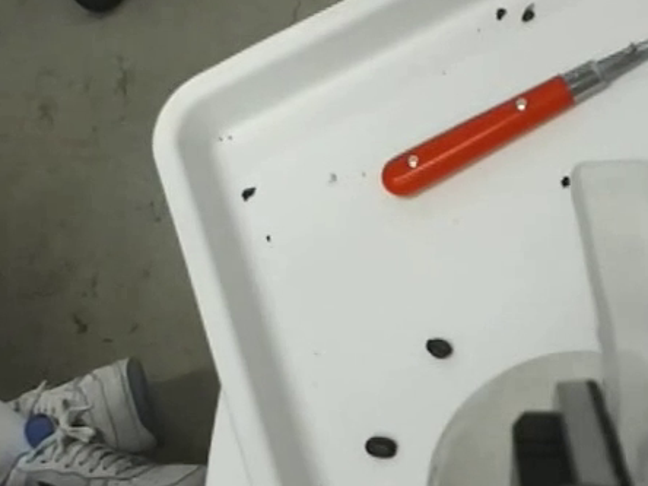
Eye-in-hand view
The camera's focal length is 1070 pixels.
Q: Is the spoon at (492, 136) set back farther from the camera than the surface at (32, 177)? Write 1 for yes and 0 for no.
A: 0
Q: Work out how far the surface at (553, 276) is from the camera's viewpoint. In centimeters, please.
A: 41.8 cm
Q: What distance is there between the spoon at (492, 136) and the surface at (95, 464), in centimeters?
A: 87.6 cm
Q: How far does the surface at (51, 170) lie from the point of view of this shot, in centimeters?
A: 163.8 cm
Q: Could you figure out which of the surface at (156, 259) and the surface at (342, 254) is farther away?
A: The surface at (156, 259)
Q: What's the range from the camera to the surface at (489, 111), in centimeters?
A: 44.4 cm
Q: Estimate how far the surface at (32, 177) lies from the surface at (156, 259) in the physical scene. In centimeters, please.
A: 26.9 cm
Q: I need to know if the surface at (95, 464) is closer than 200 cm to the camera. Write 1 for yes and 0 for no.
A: 1
